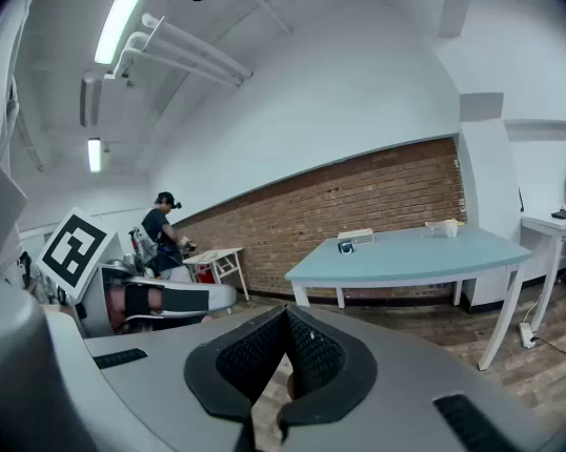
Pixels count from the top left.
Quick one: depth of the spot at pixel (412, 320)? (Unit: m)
0.969 meters.

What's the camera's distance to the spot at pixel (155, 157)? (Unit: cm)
305.1 centimeters.

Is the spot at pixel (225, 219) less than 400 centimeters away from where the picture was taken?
Yes.

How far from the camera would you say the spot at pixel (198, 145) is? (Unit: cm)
211.1 centimeters.

